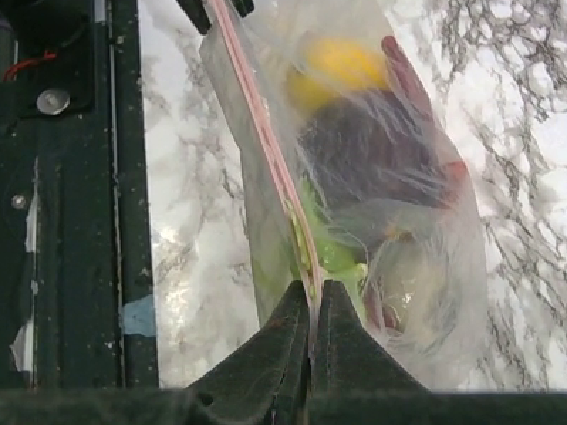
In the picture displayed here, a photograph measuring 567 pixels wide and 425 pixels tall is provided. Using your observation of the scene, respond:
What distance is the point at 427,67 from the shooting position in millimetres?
518

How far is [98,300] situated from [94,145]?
0.146 m

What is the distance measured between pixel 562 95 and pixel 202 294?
36.3 cm

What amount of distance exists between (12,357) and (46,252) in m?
0.085

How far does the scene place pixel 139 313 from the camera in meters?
0.450

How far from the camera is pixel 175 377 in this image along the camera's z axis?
416mm

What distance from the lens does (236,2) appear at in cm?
19.1

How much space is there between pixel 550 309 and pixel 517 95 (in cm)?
20.2

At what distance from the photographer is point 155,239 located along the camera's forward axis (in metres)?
0.467

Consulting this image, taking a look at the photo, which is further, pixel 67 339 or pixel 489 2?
pixel 489 2

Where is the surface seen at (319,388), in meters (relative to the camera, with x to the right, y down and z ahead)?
(0.005, 0.025, 0.079)

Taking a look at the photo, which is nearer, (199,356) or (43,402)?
(43,402)

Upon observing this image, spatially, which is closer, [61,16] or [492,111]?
[492,111]

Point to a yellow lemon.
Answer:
(337,68)

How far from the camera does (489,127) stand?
1.579ft

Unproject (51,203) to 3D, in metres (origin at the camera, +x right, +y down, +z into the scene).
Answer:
(-0.194, -0.007, 0.493)

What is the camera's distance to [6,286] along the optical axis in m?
0.463

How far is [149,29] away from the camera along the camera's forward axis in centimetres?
57.4
